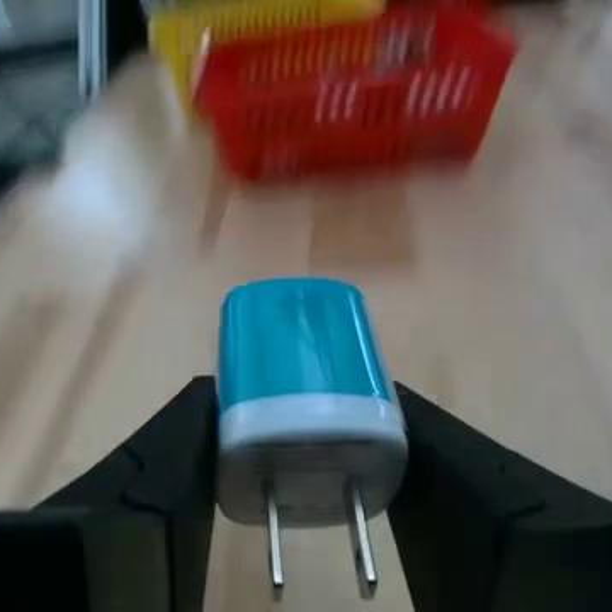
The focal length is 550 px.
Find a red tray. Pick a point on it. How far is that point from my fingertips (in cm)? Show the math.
Where the fingertips would meet: at (301, 403), depth ≈ 10.9 cm
Red tray: at (327, 99), depth ≈ 25.5 cm
Ahead = object depth - fingertip depth = 25.5 - 10.9 = 14.6 cm
Right of the fingertips ≈ 2.6 cm
Down from the fingertips ≈ -11.6 cm
Straight-line distance = √(ahead² + right² + down²) = √(14.6² + 2.6² + (-11.6)²) = 18.8 cm
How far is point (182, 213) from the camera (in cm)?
28.0
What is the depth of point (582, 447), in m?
0.147
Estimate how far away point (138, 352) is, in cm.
20.5
